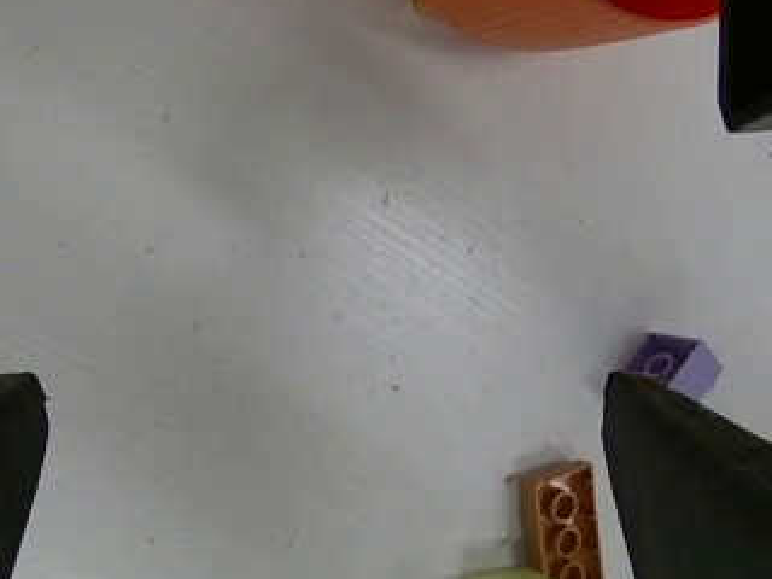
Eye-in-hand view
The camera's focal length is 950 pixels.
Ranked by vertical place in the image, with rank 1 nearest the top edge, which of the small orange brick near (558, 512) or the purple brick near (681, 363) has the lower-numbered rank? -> the purple brick
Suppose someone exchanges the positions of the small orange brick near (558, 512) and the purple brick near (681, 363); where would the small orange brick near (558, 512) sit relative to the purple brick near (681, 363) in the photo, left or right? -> right
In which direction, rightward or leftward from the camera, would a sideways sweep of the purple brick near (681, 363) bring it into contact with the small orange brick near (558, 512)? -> leftward
